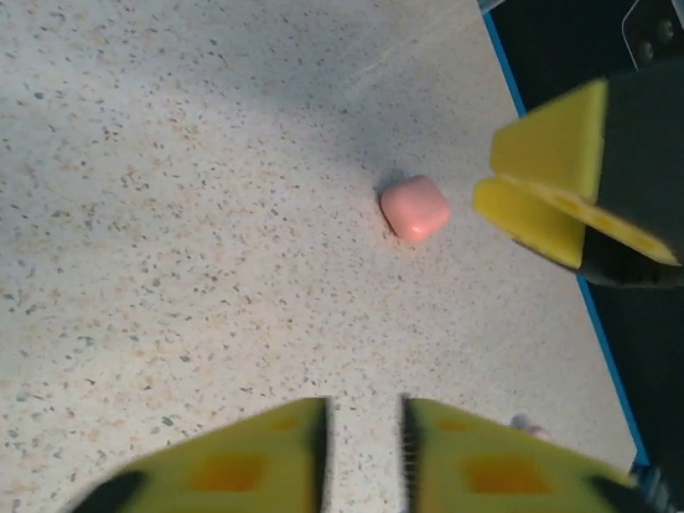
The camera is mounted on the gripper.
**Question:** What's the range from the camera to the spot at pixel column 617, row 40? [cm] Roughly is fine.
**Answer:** I'd say 63 centimetres.

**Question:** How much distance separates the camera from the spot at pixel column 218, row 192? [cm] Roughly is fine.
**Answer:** Estimated at 25 centimetres.

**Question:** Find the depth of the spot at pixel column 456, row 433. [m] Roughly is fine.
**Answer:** About 0.07 metres.

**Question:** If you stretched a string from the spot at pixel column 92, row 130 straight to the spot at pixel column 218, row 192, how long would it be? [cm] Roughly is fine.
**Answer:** Estimated: 6 centimetres.

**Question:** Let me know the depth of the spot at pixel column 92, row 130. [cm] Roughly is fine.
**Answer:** It's roughly 21 centimetres from the lens.

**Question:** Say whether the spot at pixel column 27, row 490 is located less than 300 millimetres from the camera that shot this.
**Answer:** Yes.

